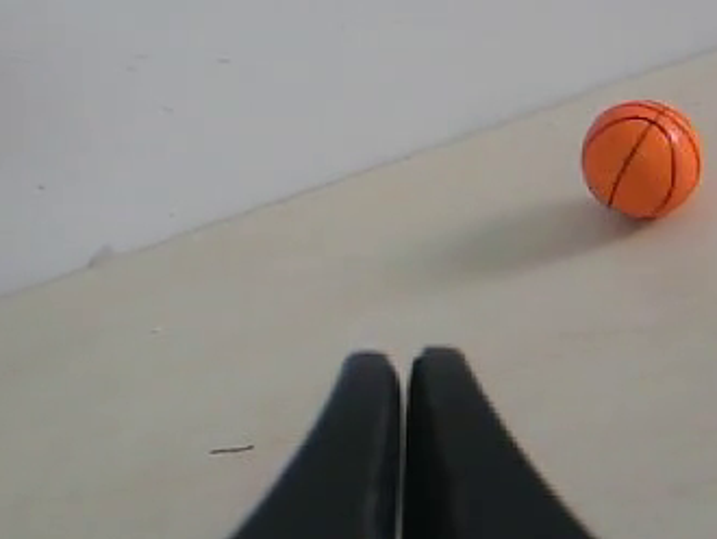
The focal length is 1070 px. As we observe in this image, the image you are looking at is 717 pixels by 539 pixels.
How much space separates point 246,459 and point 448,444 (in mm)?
424

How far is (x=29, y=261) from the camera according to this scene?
0.746 metres

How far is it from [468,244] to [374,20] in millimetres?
162

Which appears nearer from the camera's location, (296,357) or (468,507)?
(468,507)

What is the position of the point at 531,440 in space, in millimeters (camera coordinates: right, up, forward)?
(71, -70, 449)

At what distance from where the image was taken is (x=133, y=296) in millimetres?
692

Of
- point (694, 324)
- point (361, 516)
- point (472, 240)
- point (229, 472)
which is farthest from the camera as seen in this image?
point (472, 240)

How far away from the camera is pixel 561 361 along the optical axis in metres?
0.482

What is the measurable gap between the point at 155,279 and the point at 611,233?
30.2cm

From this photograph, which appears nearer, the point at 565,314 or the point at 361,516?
the point at 361,516

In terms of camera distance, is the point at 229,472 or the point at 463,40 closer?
the point at 229,472

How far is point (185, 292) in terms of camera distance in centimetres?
67.2

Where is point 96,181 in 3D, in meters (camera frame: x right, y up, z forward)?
(-0.172, 0.059, 0.714)

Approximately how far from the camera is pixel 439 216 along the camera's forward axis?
63.2 centimetres

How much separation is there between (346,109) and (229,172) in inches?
3.56

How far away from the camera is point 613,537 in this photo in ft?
1.291

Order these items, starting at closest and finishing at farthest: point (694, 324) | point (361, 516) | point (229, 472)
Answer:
point (361, 516) → point (694, 324) → point (229, 472)

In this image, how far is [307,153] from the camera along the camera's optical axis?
0.709m

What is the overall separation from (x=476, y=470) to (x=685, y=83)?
619 millimetres

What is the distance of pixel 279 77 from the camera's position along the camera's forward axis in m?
0.676

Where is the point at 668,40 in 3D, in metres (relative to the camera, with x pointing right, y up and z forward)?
(0.200, 0.148, 0.674)

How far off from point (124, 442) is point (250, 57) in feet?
0.815

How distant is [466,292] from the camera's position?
0.555 metres
